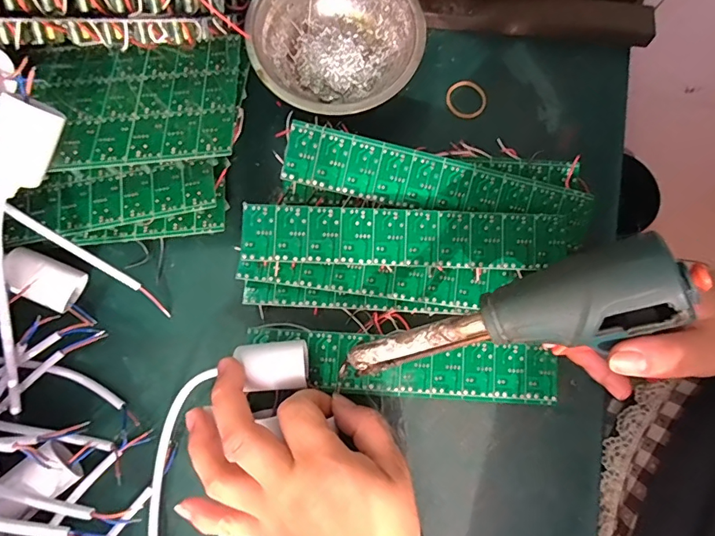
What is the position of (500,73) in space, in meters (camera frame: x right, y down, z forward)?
(0.117, -0.159, 0.366)

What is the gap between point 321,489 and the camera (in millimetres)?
238

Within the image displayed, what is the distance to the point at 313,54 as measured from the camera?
37.0 centimetres

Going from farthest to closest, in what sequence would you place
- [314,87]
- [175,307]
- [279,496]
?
[314,87] > [175,307] > [279,496]

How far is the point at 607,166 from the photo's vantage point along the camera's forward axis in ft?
1.13

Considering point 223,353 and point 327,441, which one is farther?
point 223,353

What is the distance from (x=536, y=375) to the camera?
0.960 ft

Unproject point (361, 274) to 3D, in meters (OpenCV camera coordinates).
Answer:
(0.003, 0.004, 0.300)

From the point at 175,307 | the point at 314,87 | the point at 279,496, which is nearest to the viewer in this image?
the point at 279,496

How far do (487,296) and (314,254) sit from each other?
11.3 centimetres

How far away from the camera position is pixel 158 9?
28.4cm

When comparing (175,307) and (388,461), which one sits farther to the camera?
(175,307)

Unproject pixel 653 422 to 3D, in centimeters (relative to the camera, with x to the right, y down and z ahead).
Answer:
(21.0, 11.0, 31.2)

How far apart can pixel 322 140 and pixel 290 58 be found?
0.374ft

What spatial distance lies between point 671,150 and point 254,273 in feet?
4.53

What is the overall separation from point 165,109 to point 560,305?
0.844 feet

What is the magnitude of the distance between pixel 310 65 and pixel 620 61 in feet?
0.84

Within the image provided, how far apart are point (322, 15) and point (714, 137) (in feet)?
4.35

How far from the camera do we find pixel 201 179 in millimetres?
315

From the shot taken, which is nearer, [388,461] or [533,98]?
[388,461]

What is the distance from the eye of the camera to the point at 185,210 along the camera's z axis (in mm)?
309

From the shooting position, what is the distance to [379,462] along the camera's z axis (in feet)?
0.84

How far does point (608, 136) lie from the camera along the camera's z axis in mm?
357
